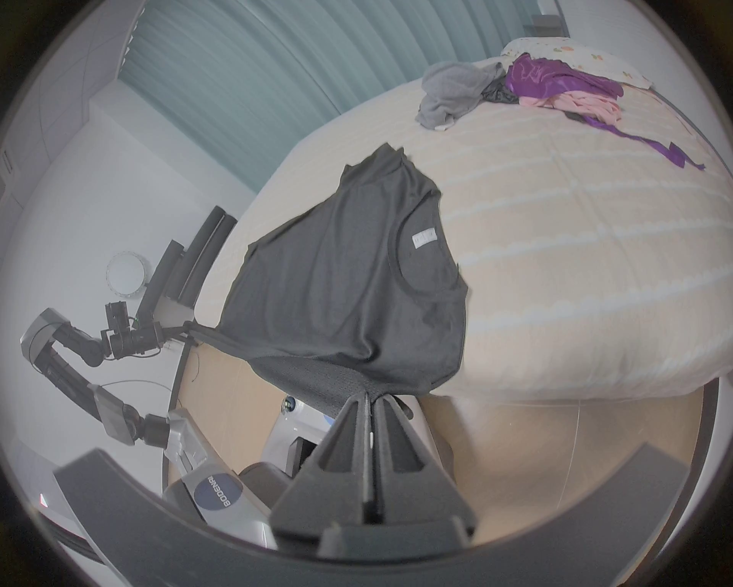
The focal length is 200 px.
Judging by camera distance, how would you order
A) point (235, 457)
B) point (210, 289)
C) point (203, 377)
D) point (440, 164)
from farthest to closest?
point (203, 377) → point (235, 457) → point (210, 289) → point (440, 164)

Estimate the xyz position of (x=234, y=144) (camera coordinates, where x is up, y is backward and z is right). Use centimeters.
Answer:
(162.8, -159.1, -143.7)

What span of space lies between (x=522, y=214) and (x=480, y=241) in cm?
6.7

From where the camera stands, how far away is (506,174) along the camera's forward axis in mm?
223

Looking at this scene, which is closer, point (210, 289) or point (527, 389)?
point (527, 389)

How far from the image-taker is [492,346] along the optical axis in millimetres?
162

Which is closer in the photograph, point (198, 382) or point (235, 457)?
point (235, 457)

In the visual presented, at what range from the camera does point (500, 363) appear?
15.6cm

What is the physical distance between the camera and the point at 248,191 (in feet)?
7.27

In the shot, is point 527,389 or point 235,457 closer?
point 527,389

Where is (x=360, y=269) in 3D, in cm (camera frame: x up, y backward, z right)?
(3.4, -28.0, -0.8)

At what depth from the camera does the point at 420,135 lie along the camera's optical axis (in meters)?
0.38

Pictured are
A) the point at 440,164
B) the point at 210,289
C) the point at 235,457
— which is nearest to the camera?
the point at 440,164

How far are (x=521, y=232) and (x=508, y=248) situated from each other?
0.03 metres

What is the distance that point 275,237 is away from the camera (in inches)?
19.69

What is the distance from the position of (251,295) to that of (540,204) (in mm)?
570

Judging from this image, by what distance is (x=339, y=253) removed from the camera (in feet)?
1.06

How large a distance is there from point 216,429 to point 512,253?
5.791 feet

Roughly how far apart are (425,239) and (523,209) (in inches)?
5.26

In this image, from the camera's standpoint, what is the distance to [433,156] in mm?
322

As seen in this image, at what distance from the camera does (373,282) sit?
255mm

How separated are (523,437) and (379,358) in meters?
0.49

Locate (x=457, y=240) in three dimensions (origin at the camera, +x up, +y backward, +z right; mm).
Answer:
(65, -227, 113)
